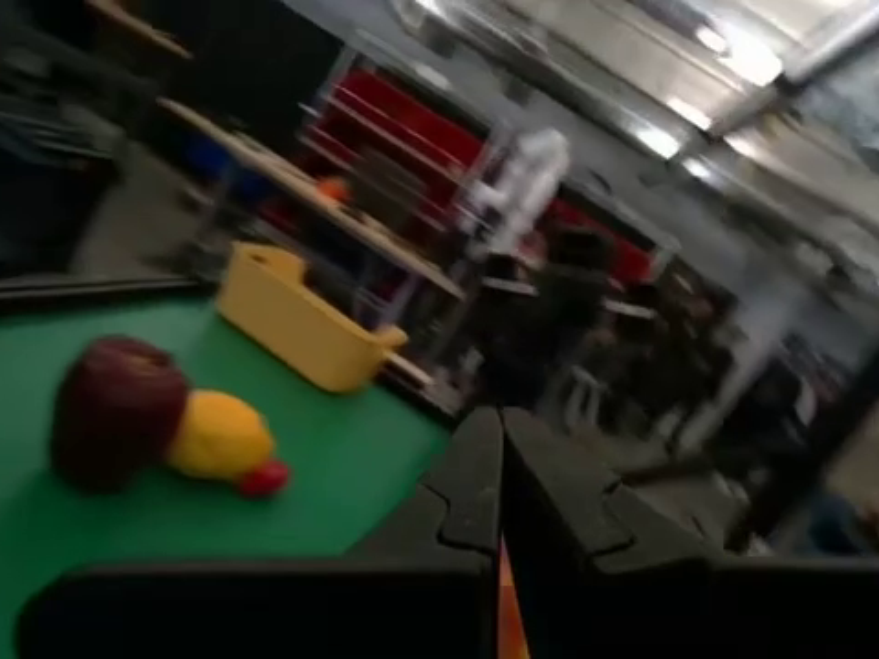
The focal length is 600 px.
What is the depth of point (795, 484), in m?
0.722
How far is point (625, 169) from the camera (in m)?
4.466
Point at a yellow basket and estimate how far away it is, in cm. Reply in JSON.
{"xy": [308, 321], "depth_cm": 63.4}
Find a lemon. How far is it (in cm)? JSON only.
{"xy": [217, 442], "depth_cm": 38.0}
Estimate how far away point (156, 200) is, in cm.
385.0
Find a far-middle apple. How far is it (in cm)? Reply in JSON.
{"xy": [116, 412], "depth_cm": 31.2}
